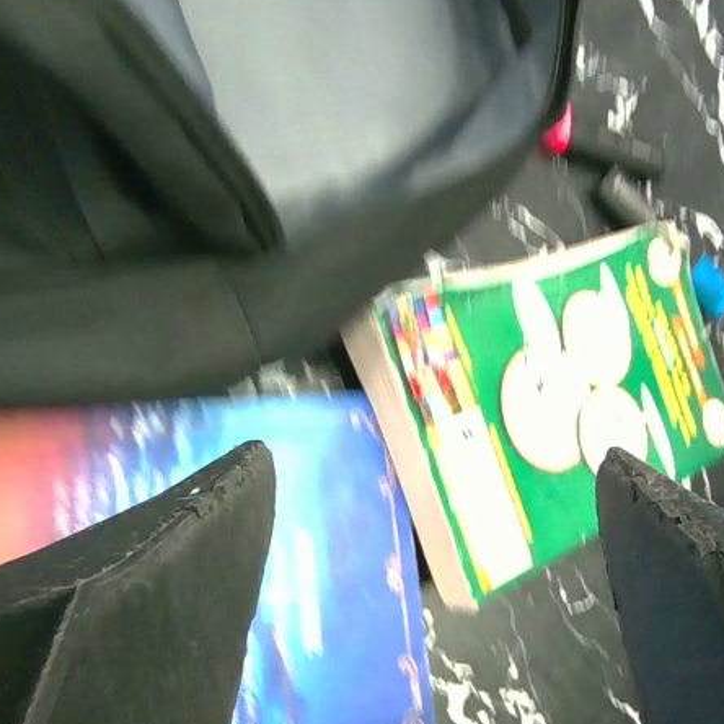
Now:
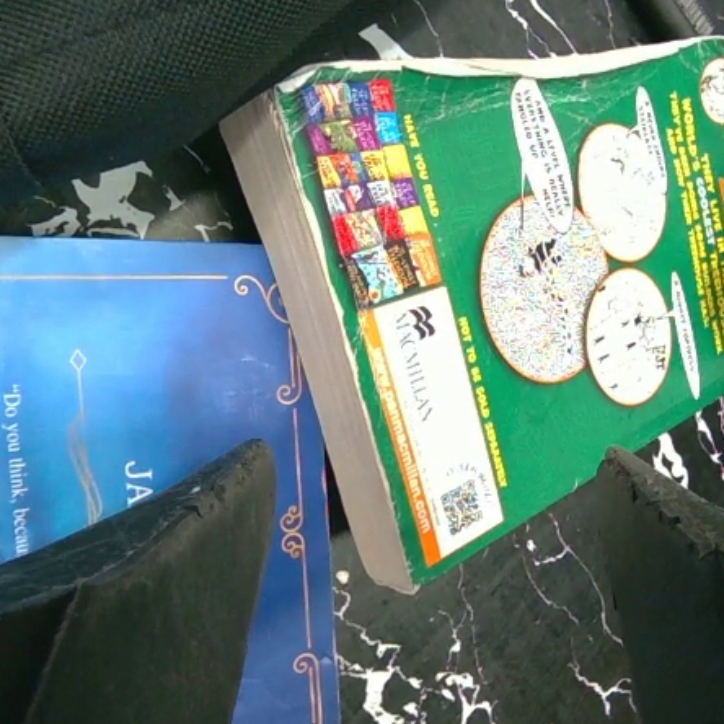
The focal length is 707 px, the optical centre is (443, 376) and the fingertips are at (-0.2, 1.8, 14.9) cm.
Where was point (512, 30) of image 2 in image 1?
[514, 241]
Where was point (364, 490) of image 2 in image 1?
[437, 541]
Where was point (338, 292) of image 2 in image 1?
[413, 417]
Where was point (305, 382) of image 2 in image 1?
[397, 479]
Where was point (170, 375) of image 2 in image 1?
[314, 477]
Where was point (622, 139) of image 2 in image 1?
[592, 299]
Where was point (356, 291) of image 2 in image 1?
[424, 415]
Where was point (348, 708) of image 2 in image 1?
[436, 713]
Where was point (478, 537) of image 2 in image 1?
[517, 575]
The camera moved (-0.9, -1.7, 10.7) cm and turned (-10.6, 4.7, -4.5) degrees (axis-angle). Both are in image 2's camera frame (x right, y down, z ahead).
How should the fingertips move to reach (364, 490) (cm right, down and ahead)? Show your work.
Match in image 1: (437, 541)
Lens distortion: small
Corrected for the turn = (437, 541) rotated by (10.6, -4.7, 4.5) degrees = (372, 405)
Disparity in y = 405 - 490 = -85 px
Pixels from centre = 405 - 376 = 29 px
Depth = (focal length * move down - pixels from centre * move ahead) / disparity = (707 * (-1.7) - 29 * 10.7) / (-85) = (-1201.9 - 310.3) / (-85) = -1512.2 / (-85) = 17.8 cm
Right of the camera = (x - centre x) * depth / focal length = (364 - 443) * 17.8 / 707 = -2.0 cm
Down from the camera = (y - centre y) * depth / focal length = (490 - 376) * 17.8 / 707 = 2.9 cm
Offset = (right, down, depth) - fingertips = (-2.0, 2.9, 17.8) - (-0.2, 1.8, 14.9) = (-1.8, 1.1, 2.9) cm
Between the fingers? no
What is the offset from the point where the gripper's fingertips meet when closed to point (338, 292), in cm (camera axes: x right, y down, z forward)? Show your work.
Match in image 1: (413, 417)
Lens distortion: small, but the shift is too small to rely on once the turn is undone
Estimated depth ≈ 16.4 cm
Right of the camera = (x - centre x) * depth / focal length = (338 - 443) * 16.4 / 707 = -2.4 cm
Down from the camera = (y - centre y) * depth / focal length = (292 - 376) * 16.4 / 707 = -1.9 cm
Offset = (right, down, depth) - fingertips = (-2.4, -1.9, 16.4) - (-0.2, 1.8, 14.9) = (-2.2, -3.7, 1.5) cm
Between the fingers? no
